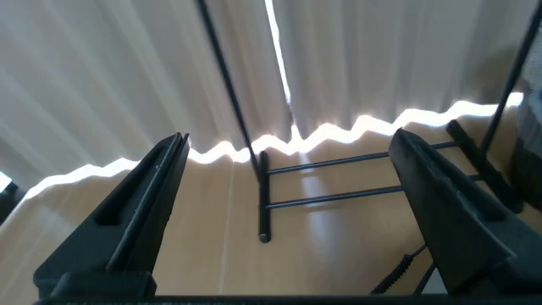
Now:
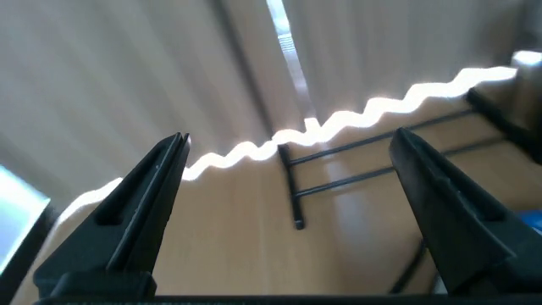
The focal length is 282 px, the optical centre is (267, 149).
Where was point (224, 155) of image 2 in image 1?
[203, 152]
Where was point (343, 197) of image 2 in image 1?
[314, 215]
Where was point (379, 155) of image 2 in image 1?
[358, 176]
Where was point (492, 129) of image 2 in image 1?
[467, 164]
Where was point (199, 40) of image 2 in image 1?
[186, 35]
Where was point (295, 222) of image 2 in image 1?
[261, 235]
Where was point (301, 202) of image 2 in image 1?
[270, 215]
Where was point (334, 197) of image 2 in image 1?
[307, 214]
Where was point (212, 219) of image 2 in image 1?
[180, 219]
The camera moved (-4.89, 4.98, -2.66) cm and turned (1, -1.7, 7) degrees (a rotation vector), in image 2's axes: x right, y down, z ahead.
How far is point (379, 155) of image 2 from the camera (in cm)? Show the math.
In image 1: (358, 176)
Lens distortion: small
With the camera's turn undone = (358, 176) rotated by (-1, 1.7, -7) degrees = (370, 169)
Parallax in y = 169 − 155 = 14 px
Pixels from centre = 169 − 149 = 20 px
Depth = (focal length × move down − pixels from centre × move ahead) ÷ parallax = (282 × 4.98 − 20 × (-2.66)) ÷ 14 = (1404.36 − (-53.2)) ÷ 14 = 1457.56 ÷ 14 = 104.1 cm
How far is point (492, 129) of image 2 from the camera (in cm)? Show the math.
In image 1: (467, 164)
Lens distortion: small
With the camera's turn undone = (467, 164) rotated by (-1, 1.7, -7) degrees = (481, 144)
Parallax in y = 144 − 129 = 15 px
Pixels from centre = 144 − 149 = -5 px
Depth = (focal length × move down − pixels from centre × move ahead) ÷ parallax = (282 × 4.98 − (-5) × (-2.66)) ÷ 15 = (1404.36 − 13.3) ÷ 15 = 1391.06 ÷ 15 = 92.7 cm
